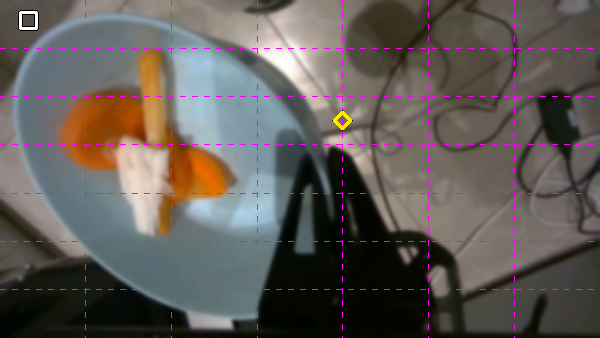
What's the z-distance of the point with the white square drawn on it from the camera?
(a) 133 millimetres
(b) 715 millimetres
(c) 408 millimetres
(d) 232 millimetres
b
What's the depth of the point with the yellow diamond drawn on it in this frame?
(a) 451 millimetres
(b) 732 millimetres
b
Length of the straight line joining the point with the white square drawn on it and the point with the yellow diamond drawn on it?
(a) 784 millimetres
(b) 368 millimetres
a
